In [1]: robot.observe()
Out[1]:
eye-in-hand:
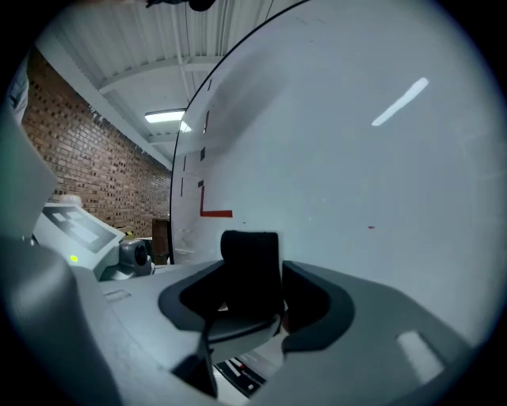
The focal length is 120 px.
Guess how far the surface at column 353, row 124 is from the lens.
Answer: 6.4 centimetres
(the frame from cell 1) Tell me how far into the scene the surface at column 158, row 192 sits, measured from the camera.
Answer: 263.3 centimetres
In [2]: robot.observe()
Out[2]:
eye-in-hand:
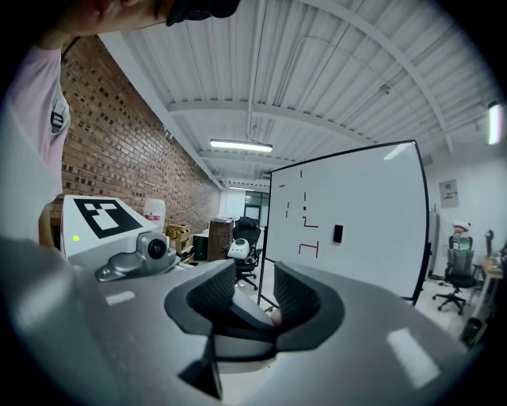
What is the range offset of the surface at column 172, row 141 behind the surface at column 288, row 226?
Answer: 74.5 centimetres
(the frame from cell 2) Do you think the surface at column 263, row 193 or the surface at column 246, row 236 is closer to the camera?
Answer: the surface at column 246, row 236
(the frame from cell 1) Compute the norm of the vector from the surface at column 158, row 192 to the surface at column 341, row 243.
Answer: 365.3 centimetres
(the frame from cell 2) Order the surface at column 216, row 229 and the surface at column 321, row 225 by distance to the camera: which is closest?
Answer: the surface at column 321, row 225
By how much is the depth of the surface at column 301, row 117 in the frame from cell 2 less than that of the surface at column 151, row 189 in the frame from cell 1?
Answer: 79.3 centimetres
